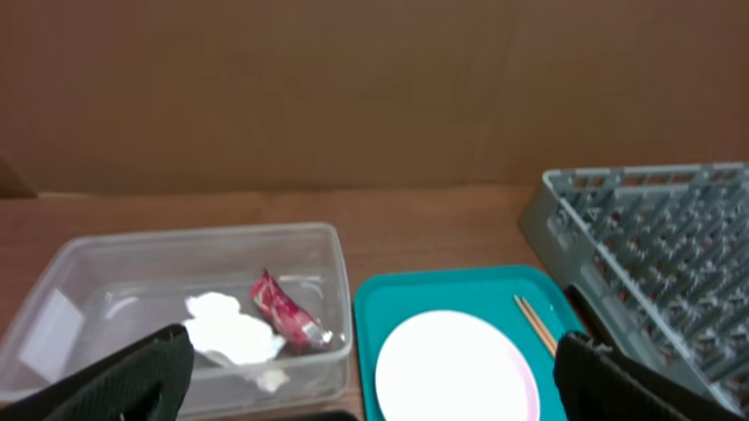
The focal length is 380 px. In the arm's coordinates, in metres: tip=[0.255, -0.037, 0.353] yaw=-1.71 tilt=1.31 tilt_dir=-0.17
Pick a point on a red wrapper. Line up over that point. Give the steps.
Red wrapper: at (300, 328)
Going straight down, the gripper lands: below the picture
Error right in the picture ≈ -0.058 m
Error up in the picture ≈ 0.207 m
Picture right, in the arm's axes = (cos(yaw), sin(yaw)) = (cos(-1.71), sin(-1.71)) = (-0.139, -0.990)
Picture up, in the arm's axes = (-sin(yaw), cos(yaw)) = (0.990, -0.139)
Move = error right · picture right + error up · picture up = -0.058 · (-0.139, -0.990) + 0.207 · (0.990, -0.139) = (0.213, 0.029) m
Target = tip + move = (0.255, -0.037) + (0.213, 0.029) = (0.468, -0.008) m
Length of the move = √(0.213² + 0.029²) = 0.215 m
Lined up before the move (within 0.02 m)? 0.215 ≥ 0.02, so no
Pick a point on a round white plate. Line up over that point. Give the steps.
Round white plate: at (453, 374)
Going straight down, the gripper lands: below the picture
Error right in the picture ≈ 0.130 m
Error up in the picture ≈ 0.164 m
Picture right, in the arm's axes = (cos(yaw), sin(yaw)) = (cos(-1.71), sin(-1.71)) = (-0.139, -0.990)
Picture up, in the arm's axes = (-sin(yaw), cos(yaw)) = (0.990, -0.139)
Move = error right · picture right + error up · picture up = 0.130 · (-0.139, -0.990) + 0.164 · (0.990, -0.139) = (0.144, -0.151) m
Target = tip + move = (0.255, -0.037) + (0.144, -0.151) = (0.399, -0.188) m
Length of the move = √(0.144² + (-0.151)²) = 0.209 m
Lined up before the move (within 0.02 m)? 0.209 ≥ 0.02, so no
